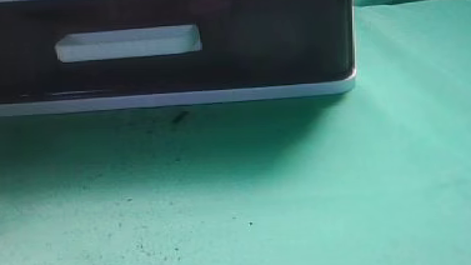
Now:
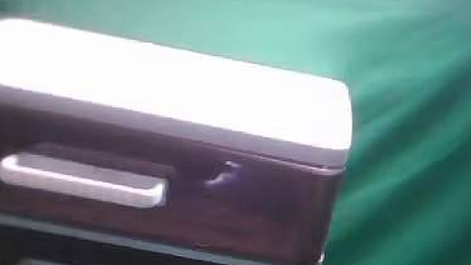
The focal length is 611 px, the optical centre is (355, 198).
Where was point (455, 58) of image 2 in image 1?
out of view
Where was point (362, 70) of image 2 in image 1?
out of view
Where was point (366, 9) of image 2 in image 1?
out of view
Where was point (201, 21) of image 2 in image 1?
out of view
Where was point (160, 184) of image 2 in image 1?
out of view
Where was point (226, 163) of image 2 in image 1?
out of view
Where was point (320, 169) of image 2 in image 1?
out of view
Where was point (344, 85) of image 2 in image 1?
out of view
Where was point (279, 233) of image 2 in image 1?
out of view
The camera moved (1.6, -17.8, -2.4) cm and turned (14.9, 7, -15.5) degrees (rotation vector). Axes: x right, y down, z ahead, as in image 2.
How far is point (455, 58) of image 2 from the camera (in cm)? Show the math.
Same point in image 1: out of view, so can't triangulate
Depth ≈ 60.8 cm
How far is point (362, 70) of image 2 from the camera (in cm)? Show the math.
Same point in image 1: out of view, so can't triangulate
Depth ≈ 61.0 cm
